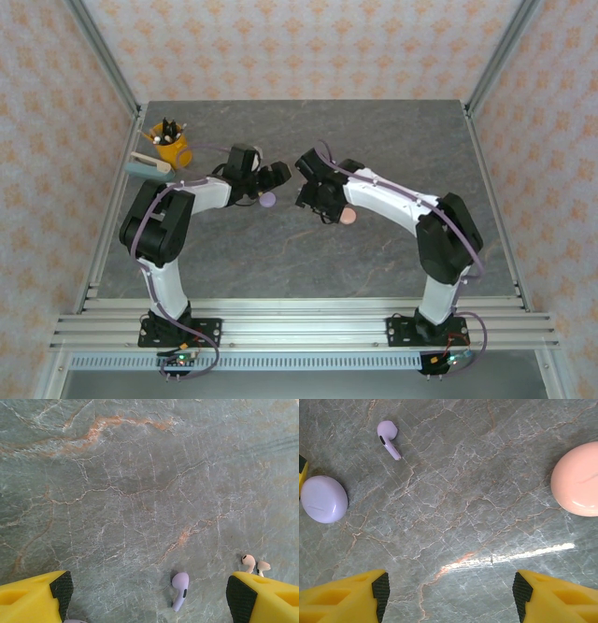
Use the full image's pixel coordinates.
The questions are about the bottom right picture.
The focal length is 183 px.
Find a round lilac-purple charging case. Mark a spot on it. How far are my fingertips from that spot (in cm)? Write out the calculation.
Where the fingertips would meet: pixel (451, 577), depth ≈ 9.3 cm
Round lilac-purple charging case: pixel (324, 499), depth ≈ 17.7 cm
Forward = object depth - fingertip depth = 17.7 - 9.3 = 8.4 cm
Right of the fingertips ≈ -12.4 cm
Down from the fingertips ≈ -4.5 cm
Total distance = √(forward² + right² + down²) = √(8.4² + (-12.4)² + (-4.5)²) = 15.6 cm
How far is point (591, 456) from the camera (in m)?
0.113
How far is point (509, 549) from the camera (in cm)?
16.2
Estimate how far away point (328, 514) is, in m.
0.180
